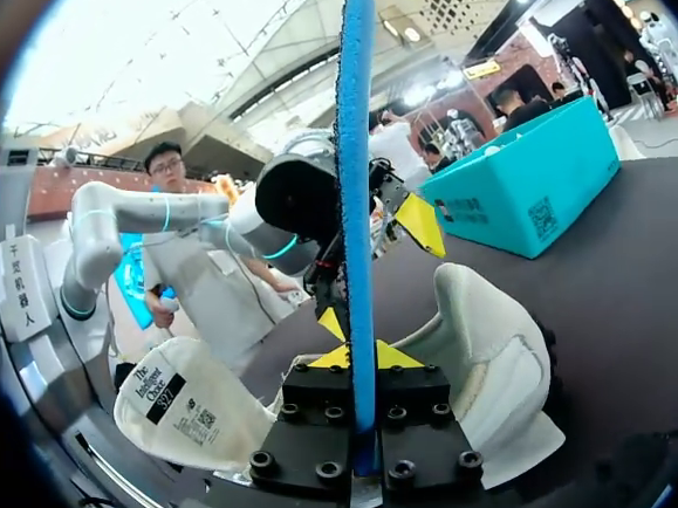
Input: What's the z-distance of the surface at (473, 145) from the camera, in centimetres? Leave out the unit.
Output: 376.8
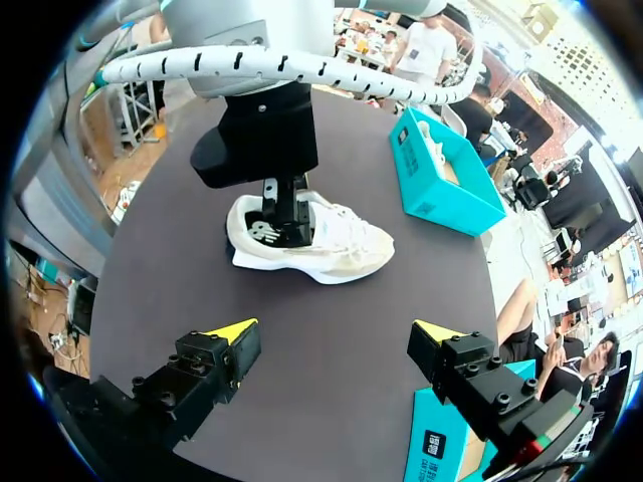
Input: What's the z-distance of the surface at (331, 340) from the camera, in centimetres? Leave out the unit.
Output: 32.4
